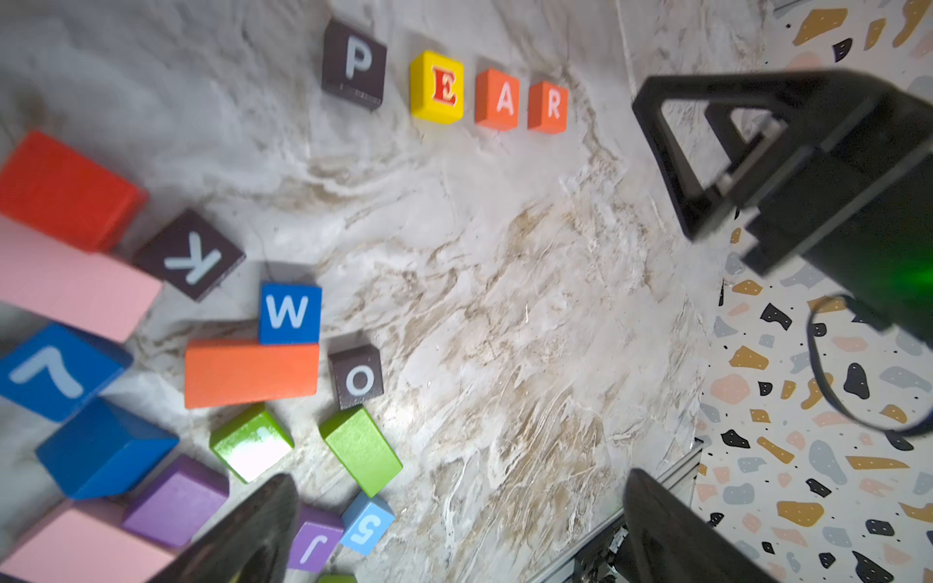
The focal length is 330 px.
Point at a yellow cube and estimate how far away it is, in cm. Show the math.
Pixel: (435, 71)
Edges: (410, 87), (464, 87)
Span in pixels = 464 - 410 = 54 px
True span ≈ 3.3 cm
Distance from the camera = focal length * true span / span in pixels = 330 * 3.3 / 54 = 20.2 cm
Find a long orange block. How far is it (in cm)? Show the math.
Pixel: (234, 371)
Edges: (250, 340), (253, 402)
Span in pixels = sqrt((253 - 250)^2 + (402 - 340)^2) = 62 px
True span ≈ 3.1 cm
Distance from the camera = focal length * true span / span in pixels = 330 * 3.1 / 62 = 16.5 cm
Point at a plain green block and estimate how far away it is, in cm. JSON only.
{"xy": [351, 434], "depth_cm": 20.8}
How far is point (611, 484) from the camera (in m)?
0.459
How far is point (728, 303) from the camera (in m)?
0.610
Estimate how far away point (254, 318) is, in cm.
18.0
